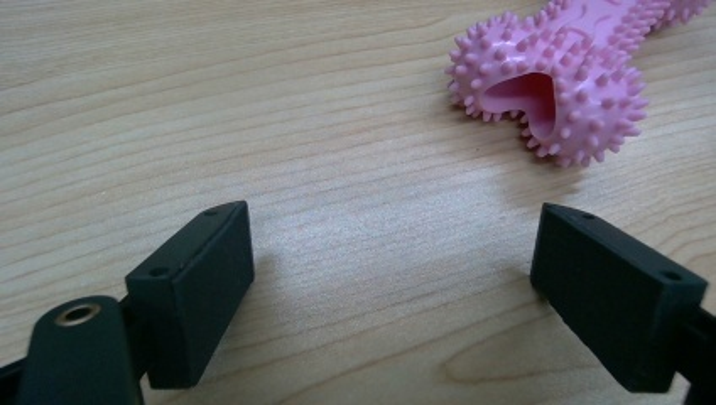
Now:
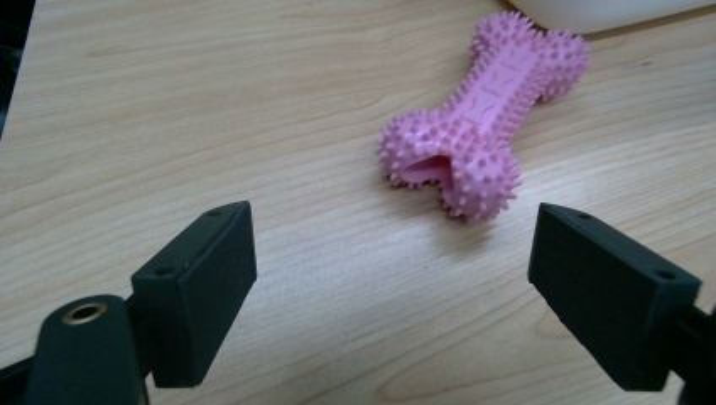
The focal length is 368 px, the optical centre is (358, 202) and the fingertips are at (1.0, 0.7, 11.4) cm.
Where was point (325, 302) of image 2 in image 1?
[373, 251]
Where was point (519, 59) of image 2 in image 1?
out of view
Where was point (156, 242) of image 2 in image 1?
[164, 162]
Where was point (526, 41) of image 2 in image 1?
out of view
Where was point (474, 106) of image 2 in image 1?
[584, 15]
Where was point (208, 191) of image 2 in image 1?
[231, 108]
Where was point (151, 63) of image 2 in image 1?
out of view
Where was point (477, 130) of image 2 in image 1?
[590, 43]
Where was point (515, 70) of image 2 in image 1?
out of view
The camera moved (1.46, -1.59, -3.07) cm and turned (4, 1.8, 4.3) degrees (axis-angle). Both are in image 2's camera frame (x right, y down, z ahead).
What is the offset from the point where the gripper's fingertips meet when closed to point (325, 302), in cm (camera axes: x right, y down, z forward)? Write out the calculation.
Same point in image 1: (373, 251)
Lens distortion: small
Without the rotation = (373, 251) rotated by (-4, -1.8, -4.3) degrees = (366, 277)
Disparity in x = 366 - 325 = 41 px
Pixels from centre = 366 - 358 = 8 px
Depth = (focal length * move right - pixels from centre * move ahead) / disparity = (368 * 1.46 - 8 * (-3.07)) / 41 = (537.28 - (-24.56)) / 41 = 561.84 / 41 = 13.7 cm
Right of the camera = (x - centre x) * depth / focal length = (325 - 358) * 13.7 / 368 = -1.2 cm
Down from the camera = (y - centre y) * depth / focal length = (302 - 202) * 13.7 / 368 = 3.7 cm
From the fingertips = (right, down, depth) - fingertips = (-1.2, 3.7, 13.7) - (1.0, 0.7, 11.4) = (-2.2, 3.0, 2.3) cm
Would closing now pinch that exact spot? no
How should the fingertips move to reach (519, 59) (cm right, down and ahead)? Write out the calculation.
Same point in image 1: out of view, so can't triangulate
Estimated depth ≈ 16.6 cm
Right of the camera = (x - centre x) * depth / focal length = (519 - 358) * 16.6 / 368 = 7.3 cm
Down from the camera = (y - centre y) * depth / focal length = (59 - 202) * 16.6 / 368 = -6.5 cm
From the fingertips = (right, down, depth) - fingertips = (7.3, -6.5, 16.6) - (1.0, 0.7, 11.4) = (6.3, -7.2, 5.2) cm
Would closing now pinch that exact spot? no
